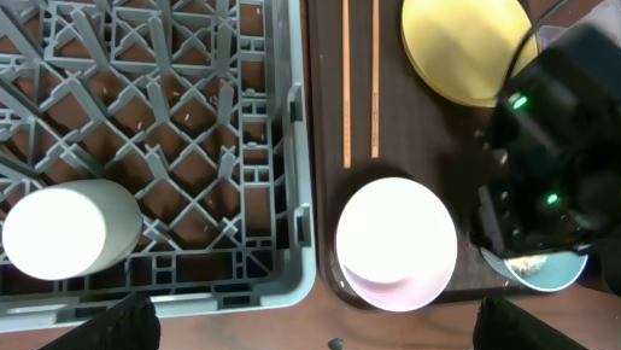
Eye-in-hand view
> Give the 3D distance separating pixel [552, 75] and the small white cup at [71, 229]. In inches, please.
12.0 in.
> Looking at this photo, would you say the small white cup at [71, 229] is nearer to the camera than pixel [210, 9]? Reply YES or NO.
YES.
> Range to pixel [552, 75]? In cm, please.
23.4 cm.
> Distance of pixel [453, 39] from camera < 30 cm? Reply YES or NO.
NO.
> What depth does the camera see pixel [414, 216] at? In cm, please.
38.6 cm.
